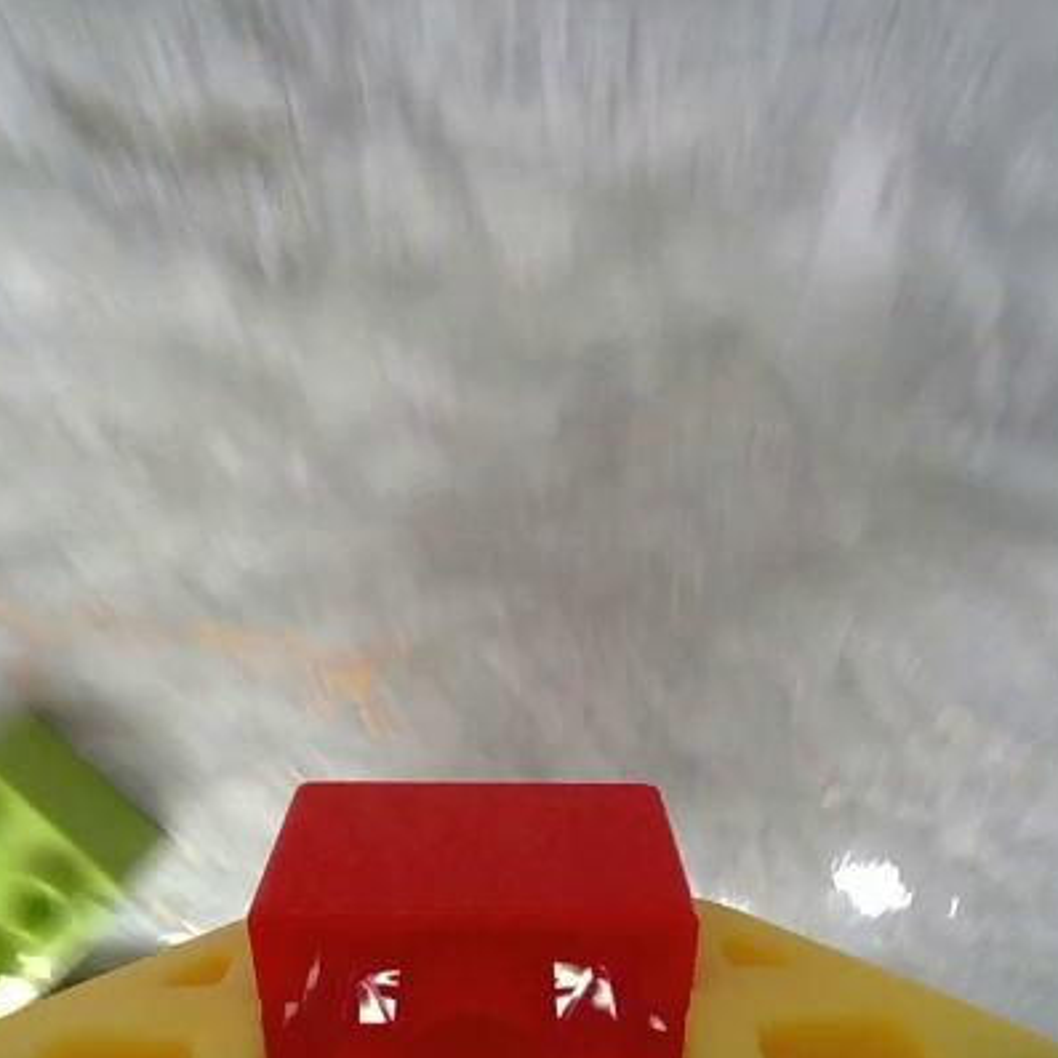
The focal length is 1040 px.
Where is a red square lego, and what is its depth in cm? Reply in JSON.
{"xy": [475, 947], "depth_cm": 7.3}
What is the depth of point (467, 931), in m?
0.073
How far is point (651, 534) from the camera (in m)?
0.152
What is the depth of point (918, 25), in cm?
13.9
